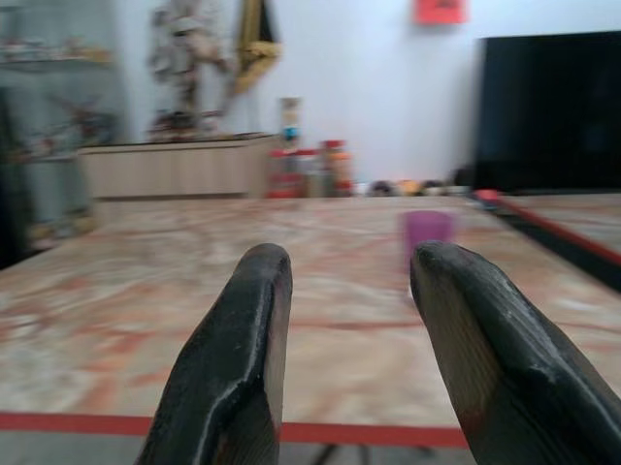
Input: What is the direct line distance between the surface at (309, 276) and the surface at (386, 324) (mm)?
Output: 150 millimeters.
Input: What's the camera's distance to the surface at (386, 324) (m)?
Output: 0.392 meters.
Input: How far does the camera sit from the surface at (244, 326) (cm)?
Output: 6.3 centimeters.
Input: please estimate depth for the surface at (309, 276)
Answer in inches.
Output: 20.4 inches.
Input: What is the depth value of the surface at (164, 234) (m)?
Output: 0.808 meters.
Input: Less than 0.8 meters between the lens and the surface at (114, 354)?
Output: Yes.
